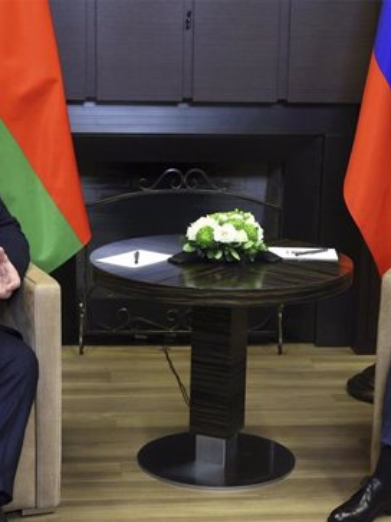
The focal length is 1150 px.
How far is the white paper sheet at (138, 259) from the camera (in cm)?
332.8
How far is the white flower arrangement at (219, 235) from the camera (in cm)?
325.4
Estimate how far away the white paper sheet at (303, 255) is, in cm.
343.5
